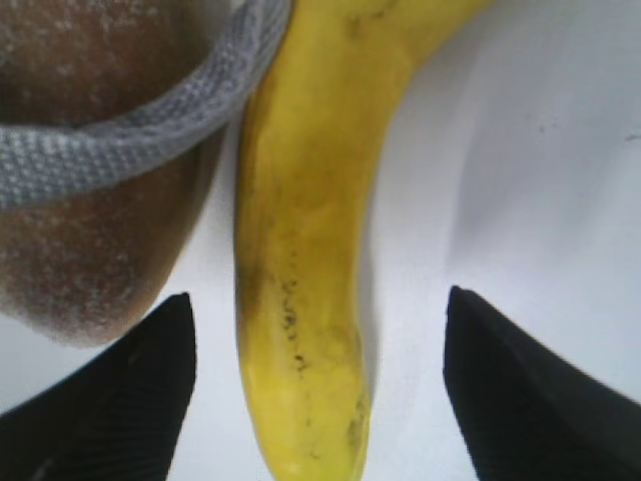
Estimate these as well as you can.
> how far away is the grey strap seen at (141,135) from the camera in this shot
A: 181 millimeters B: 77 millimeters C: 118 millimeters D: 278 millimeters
B: 77 millimeters
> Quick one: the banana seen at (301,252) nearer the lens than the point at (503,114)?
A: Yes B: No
A: Yes
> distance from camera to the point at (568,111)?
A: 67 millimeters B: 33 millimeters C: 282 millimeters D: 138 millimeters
D: 138 millimeters
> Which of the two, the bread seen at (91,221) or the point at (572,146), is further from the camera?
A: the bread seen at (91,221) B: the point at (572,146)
B: the point at (572,146)
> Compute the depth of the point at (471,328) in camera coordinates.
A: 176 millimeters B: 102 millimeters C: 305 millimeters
B: 102 millimeters
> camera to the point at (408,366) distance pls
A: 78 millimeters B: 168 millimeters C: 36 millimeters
B: 168 millimeters
